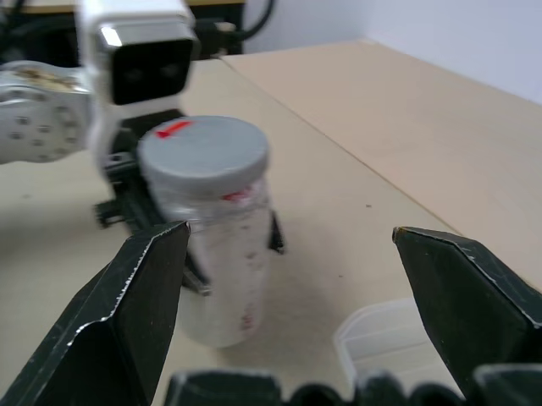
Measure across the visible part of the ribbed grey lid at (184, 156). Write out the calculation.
Physical size ≈ 4.9 cm
Opposite edges: (139, 156), (268, 156)
Apparent size = 268 - 139 = 129 px
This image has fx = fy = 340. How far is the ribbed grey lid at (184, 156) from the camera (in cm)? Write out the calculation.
Depth = focal length * physical size / apparent size = 340 * 4.9 / 129 = 12.9 cm
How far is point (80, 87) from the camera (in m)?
0.198
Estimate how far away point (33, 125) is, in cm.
19.4
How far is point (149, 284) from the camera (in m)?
0.070
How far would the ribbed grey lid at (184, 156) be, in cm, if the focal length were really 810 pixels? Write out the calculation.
Depth = focal length * physical size / apparent size = 810 * 4.9 / 129 = 30.8 cm
